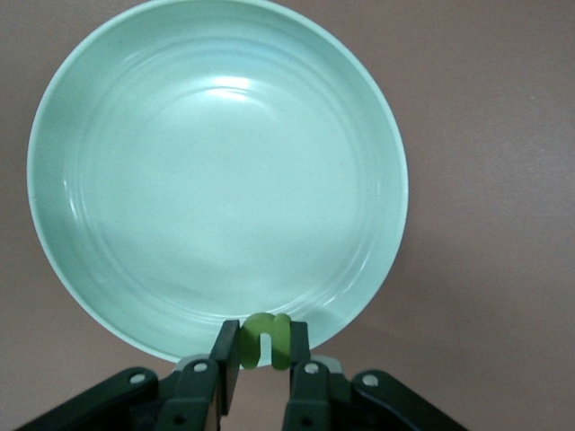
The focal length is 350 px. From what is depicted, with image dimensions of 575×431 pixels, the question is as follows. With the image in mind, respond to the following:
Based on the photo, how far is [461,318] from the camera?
8.69 inches

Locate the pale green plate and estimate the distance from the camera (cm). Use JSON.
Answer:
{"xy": [216, 171], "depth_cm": 20.0}

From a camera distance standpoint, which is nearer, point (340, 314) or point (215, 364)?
point (215, 364)

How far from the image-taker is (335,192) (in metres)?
0.201

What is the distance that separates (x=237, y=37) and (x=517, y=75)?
0.507ft

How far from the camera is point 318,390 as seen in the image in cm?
10.6

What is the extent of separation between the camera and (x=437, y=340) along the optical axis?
0.224 meters

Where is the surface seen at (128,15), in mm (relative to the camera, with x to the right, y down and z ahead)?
(-76, -95, 162)

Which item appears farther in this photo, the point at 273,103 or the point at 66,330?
the point at 66,330

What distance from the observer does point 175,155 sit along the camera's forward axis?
0.198 meters

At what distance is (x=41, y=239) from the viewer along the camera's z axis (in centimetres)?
18.6

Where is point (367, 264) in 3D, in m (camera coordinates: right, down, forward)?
(0.044, 0.027, 0.196)

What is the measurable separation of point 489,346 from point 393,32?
0.663 feet

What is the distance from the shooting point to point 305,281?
212mm

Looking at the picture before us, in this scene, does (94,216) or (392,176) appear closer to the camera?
(392,176)

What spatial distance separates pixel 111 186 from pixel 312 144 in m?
0.118

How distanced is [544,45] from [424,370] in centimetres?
20.5

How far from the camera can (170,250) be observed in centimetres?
21.0
